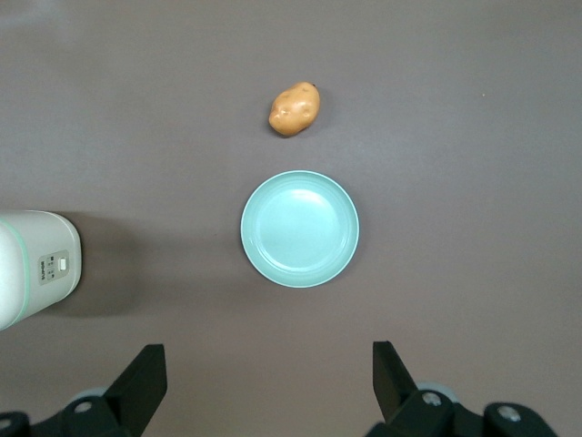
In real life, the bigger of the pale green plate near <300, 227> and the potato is the pale green plate.
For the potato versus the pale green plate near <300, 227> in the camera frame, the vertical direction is up.
